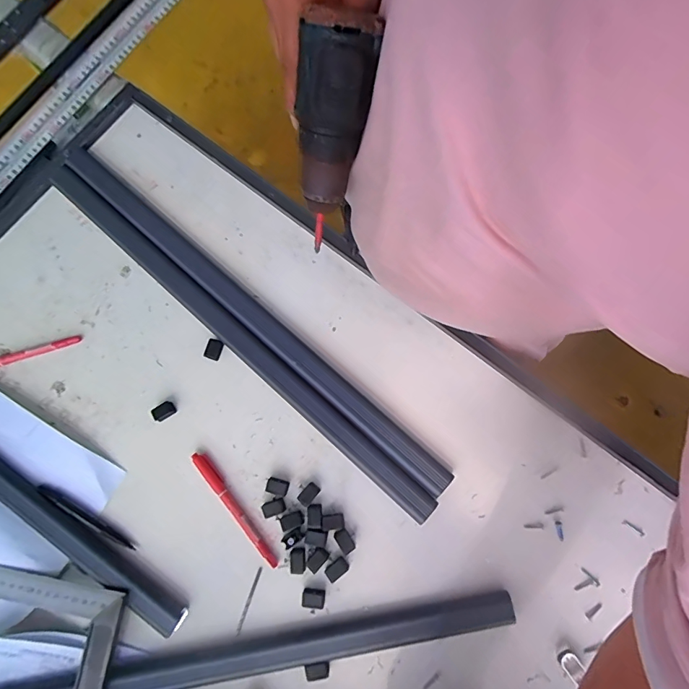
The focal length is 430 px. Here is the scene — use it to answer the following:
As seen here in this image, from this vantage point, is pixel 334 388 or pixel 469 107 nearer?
pixel 469 107

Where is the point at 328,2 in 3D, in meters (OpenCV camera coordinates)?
(-0.011, -0.245, 0.310)

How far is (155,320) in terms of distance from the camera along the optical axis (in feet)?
1.618

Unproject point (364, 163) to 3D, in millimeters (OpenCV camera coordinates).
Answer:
(16, -143, 342)

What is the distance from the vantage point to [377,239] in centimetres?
37.7

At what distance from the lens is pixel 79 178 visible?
0.529m

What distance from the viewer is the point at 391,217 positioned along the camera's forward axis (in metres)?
0.341

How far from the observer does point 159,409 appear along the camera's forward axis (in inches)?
18.26

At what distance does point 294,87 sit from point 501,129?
0.179 m

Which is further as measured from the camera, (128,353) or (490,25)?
(128,353)

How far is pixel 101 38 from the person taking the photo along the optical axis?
62.0cm

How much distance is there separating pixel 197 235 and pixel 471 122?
36.0cm

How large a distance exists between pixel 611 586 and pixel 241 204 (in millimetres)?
564

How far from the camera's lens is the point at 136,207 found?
53.2 centimetres

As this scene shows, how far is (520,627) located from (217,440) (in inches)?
14.00

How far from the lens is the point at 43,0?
2.060 ft

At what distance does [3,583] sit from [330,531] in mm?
328

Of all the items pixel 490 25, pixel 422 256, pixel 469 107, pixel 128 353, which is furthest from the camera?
pixel 128 353

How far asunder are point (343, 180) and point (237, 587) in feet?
1.316

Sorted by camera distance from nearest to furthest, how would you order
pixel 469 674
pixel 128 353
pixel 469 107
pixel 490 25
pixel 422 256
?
pixel 490 25 < pixel 469 107 < pixel 422 256 < pixel 469 674 < pixel 128 353

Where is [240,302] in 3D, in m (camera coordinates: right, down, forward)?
(-0.120, -0.049, 0.498)

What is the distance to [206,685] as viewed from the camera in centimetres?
40.7

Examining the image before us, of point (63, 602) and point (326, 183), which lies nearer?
point (326, 183)
